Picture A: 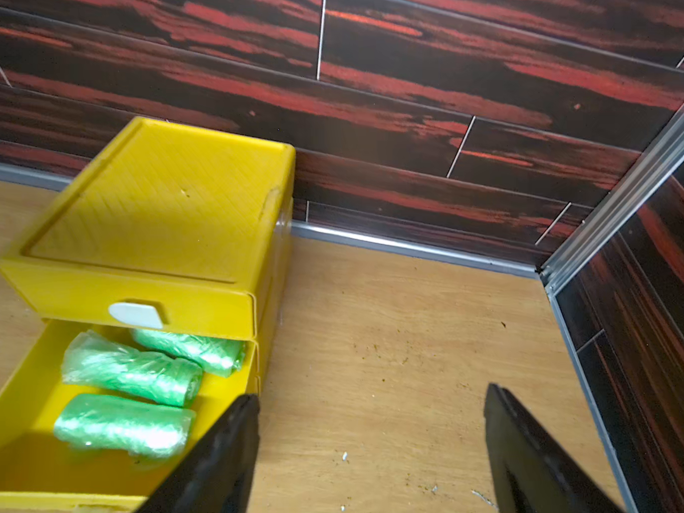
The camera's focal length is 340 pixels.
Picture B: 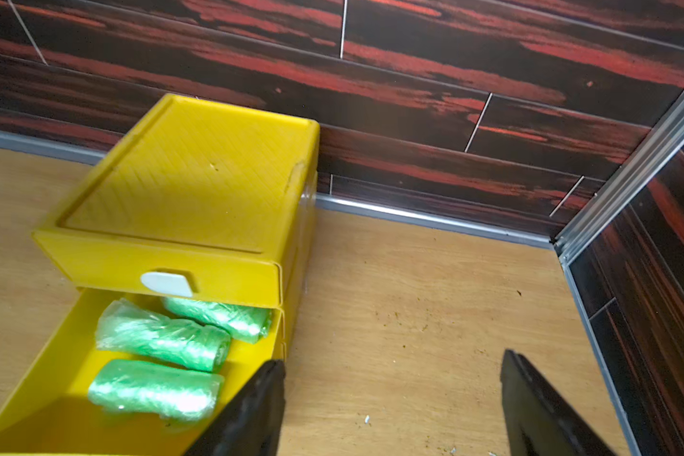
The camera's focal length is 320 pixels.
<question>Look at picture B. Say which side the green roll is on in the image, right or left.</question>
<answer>left</answer>
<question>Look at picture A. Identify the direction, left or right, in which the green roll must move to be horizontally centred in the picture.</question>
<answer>right</answer>
